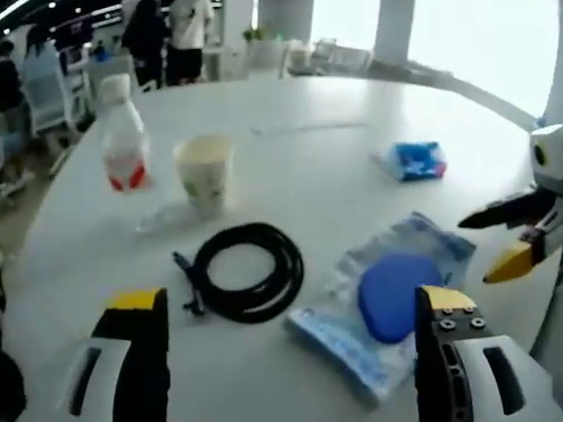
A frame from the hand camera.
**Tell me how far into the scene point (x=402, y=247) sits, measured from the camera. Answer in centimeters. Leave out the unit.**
24.2

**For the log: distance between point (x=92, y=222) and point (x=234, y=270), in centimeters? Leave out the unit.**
21.4

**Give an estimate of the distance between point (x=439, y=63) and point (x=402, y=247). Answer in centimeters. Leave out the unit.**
265.4

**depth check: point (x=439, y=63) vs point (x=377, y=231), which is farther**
point (x=439, y=63)

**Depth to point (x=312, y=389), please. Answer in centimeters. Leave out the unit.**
14.4

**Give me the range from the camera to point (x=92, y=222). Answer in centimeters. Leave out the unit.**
25.3

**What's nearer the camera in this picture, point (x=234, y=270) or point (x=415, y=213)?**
point (x=234, y=270)

